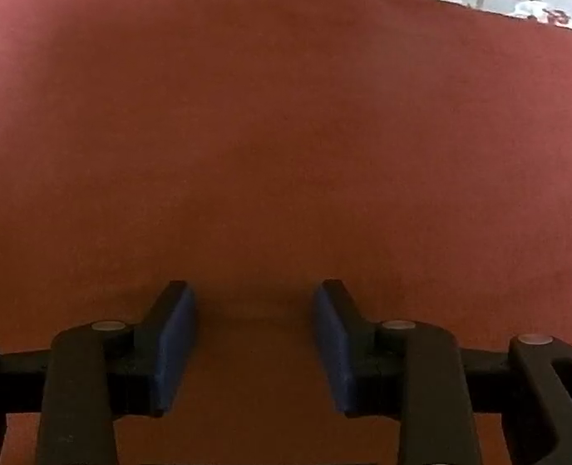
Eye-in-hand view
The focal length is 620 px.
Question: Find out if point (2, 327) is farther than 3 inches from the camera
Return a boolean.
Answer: True

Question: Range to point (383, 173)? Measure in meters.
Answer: About 0.181 meters.

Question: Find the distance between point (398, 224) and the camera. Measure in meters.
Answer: About 0.174 meters from the camera.

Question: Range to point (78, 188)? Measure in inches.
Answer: Roughly 6.4 inches.

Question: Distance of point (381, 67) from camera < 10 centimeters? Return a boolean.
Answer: False

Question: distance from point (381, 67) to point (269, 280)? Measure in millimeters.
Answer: Close to 83 millimeters.

